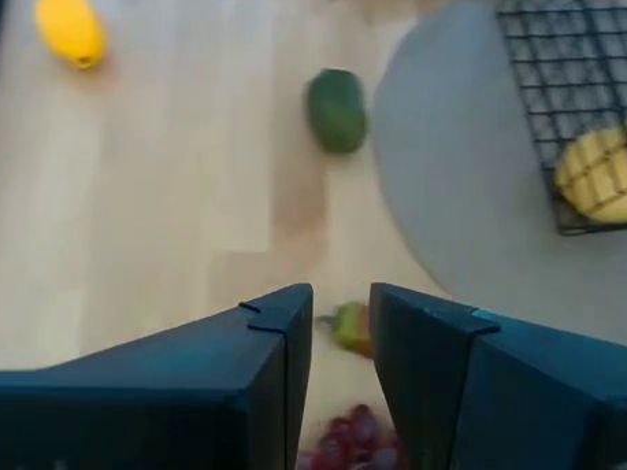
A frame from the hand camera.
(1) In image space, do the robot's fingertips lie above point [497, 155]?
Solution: no
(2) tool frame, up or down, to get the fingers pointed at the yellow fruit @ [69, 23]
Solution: up
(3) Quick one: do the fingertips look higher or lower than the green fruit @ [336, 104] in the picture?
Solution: lower
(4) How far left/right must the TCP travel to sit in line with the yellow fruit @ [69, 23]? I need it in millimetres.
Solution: left by 204 mm
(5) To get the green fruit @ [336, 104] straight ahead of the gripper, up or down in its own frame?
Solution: up
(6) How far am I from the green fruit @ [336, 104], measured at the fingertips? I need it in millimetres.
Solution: 277 mm
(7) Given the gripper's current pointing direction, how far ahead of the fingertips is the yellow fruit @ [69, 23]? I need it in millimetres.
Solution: 301 mm
